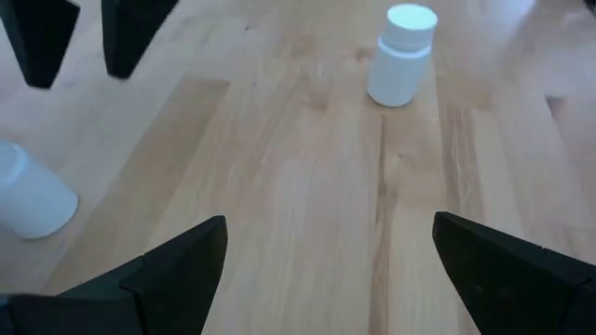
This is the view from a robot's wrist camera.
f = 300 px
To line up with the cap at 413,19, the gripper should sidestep right.
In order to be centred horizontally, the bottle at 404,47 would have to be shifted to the left.
